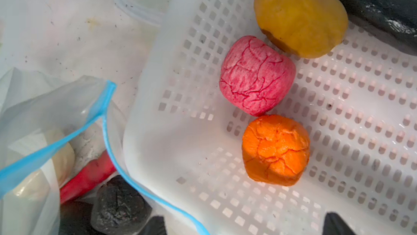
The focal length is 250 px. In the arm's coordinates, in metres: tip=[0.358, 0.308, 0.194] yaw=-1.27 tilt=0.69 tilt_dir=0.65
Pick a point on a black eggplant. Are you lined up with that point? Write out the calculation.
Black eggplant: at (379, 7)
Going straight down, the gripper lands at: (277, 173)
Offset right in the image ~ 0.089 m
Offset up in the image ~ 0.129 m
Image right, in the arm's axes = (cos(yaw), sin(yaw)) = (cos(-1.27), sin(-1.27)) = (0.296, -0.955)
Image up, in the arm's axes = (-sin(yaw), cos(yaw)) = (0.955, 0.296)
Move = offset right * image right + offset up * image up = 0.089 * (0.296, -0.955) + 0.129 * (0.955, 0.296) = (0.150, -0.047) m
New position = tip + move = (0.358, 0.308) + (0.150, -0.047) = (0.508, 0.261) m
Distance to move = sqrt(0.150**2 + (-0.047)**2) = 0.157 m
Lined up (within 0.02 m)? 0.157 >= 0.02, so no
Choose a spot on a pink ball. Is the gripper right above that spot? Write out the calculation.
Pink ball: at (255, 75)
Going straight down, the gripper lands at: (277, 173)
Offset right in the image ~ -0.014 m
Offset up in the image ~ 0.076 m
Image right, in the arm's axes = (cos(yaw), sin(yaw)) = (cos(-1.27), sin(-1.27)) = (0.296, -0.955)
Image up, in the arm's axes = (-sin(yaw), cos(yaw)) = (0.955, 0.296)
Move = offset right * image right + offset up * image up = -0.014 * (0.296, -0.955) + 0.076 * (0.955, 0.296) = (0.068, 0.036) m
New position = tip + move = (0.358, 0.308) + (0.068, 0.036) = (0.426, 0.344) m
Distance to move = sqrt(0.068**2 + 0.036**2) = 0.077 m
Lined up (within 0.02 m)? 0.077 >= 0.02, so no
